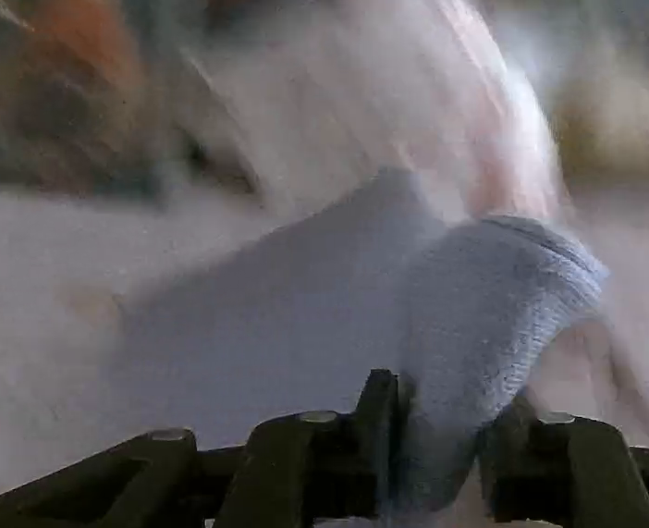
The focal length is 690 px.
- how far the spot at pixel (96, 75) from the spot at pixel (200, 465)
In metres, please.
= 0.41
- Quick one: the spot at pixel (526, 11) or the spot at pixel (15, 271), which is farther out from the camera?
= spot at pixel (526, 11)
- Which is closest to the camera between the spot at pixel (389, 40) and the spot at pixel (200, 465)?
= spot at pixel (200, 465)
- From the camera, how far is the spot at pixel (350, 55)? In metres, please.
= 0.43
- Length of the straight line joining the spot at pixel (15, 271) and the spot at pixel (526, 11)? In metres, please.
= 0.45
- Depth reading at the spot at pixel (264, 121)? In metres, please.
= 0.47
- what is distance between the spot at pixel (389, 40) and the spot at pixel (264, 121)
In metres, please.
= 0.11
